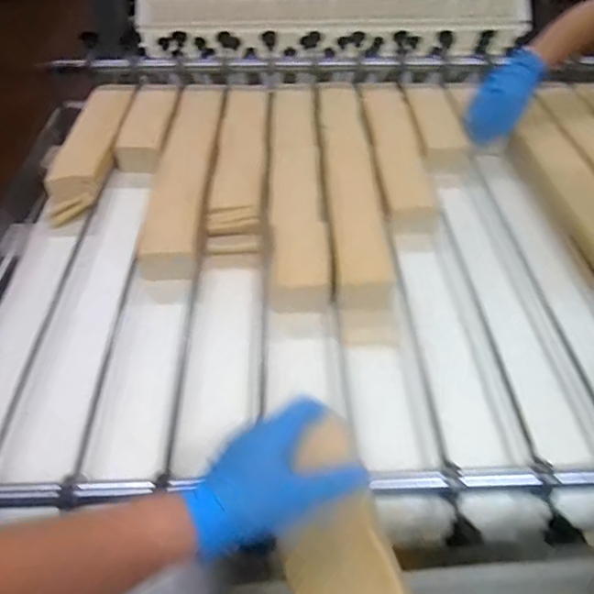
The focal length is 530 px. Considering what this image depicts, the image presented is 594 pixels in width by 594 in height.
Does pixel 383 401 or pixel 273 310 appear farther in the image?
pixel 273 310

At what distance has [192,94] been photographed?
41.52 inches

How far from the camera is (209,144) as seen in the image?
0.92 m

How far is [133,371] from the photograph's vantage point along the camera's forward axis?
0.66m

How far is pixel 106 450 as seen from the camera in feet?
1.91

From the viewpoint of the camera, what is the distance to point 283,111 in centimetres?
101.5

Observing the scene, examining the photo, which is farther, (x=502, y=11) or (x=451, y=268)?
(x=502, y=11)

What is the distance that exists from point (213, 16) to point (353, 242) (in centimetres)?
106.1

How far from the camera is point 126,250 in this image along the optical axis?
782mm

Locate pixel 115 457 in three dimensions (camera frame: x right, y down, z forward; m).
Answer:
(-0.200, 0.177, 0.582)

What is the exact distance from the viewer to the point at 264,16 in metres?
1.52

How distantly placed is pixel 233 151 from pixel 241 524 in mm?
665

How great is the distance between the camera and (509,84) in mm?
928

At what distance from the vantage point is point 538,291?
0.74m

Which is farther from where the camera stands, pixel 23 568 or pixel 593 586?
pixel 593 586

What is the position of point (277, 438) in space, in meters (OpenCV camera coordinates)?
(-0.016, 0.116, 0.432)

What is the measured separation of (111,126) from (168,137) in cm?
11.2

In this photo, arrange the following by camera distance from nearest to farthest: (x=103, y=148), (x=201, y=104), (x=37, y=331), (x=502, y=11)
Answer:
(x=37, y=331)
(x=103, y=148)
(x=201, y=104)
(x=502, y=11)

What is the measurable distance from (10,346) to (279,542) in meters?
0.47

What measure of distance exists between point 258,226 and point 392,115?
37.9 cm

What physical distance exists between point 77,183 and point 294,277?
1.404 feet

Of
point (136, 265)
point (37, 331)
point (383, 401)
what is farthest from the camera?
point (136, 265)

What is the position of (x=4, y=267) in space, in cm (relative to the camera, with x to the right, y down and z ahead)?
(-41.8, -4.3, 75.5)
